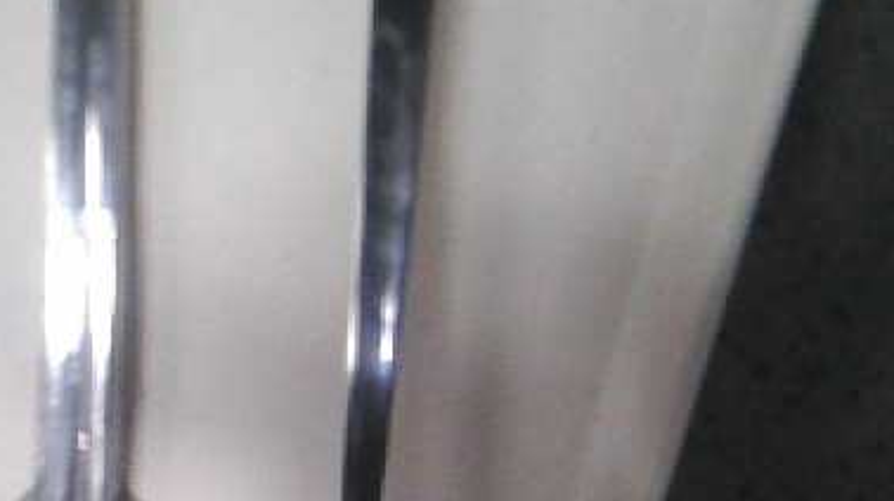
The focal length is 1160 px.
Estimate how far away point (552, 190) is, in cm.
14.3
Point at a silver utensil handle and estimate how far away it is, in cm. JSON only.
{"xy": [88, 225], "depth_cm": 15.8}
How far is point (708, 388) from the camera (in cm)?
14.6
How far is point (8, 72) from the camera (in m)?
0.154
